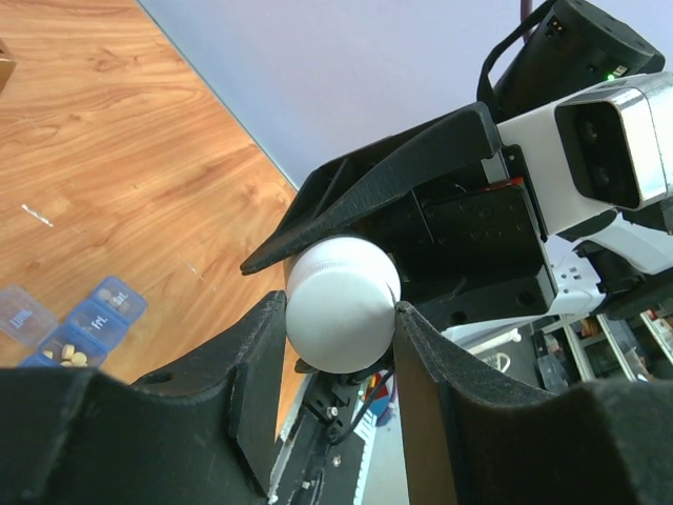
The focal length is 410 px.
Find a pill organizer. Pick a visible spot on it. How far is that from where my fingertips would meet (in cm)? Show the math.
Where the fingertips would meet: pixel (340, 307), depth ≈ 14.9 cm
Pill organizer: pixel (113, 295), depth ≈ 32.6 cm
Forward = object depth − fingertip depth = 32.6 − 14.9 = 17.7 cm
Right of the fingertips ≈ -18.3 cm
Down from the fingertips ≈ 1.3 cm
Total distance = √(forward² + right² + down²) = √(17.7² + (-18.3)² + 1.3²) = 25.5 cm
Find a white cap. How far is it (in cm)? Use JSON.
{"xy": [344, 288], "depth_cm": 13.9}
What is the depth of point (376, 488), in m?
0.473
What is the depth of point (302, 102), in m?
0.709
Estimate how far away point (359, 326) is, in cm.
14.1
